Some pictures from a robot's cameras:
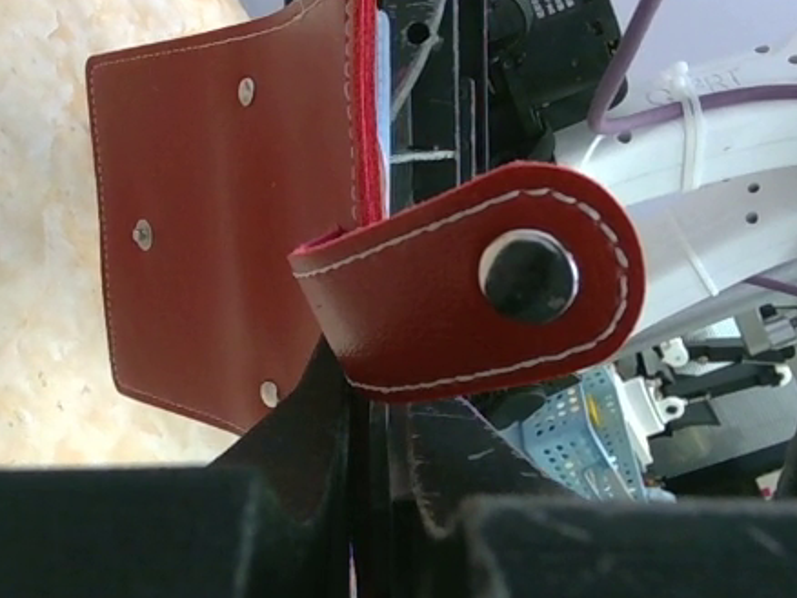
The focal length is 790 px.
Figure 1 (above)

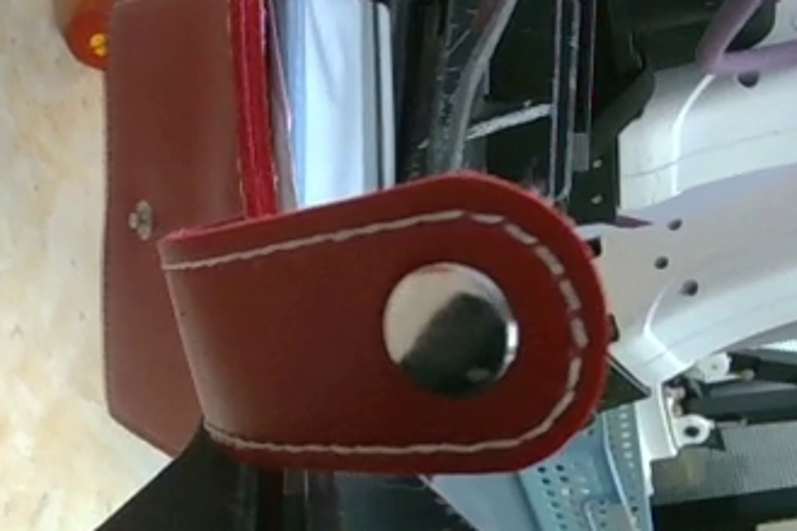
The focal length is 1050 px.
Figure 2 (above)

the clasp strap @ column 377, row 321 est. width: 2 cm
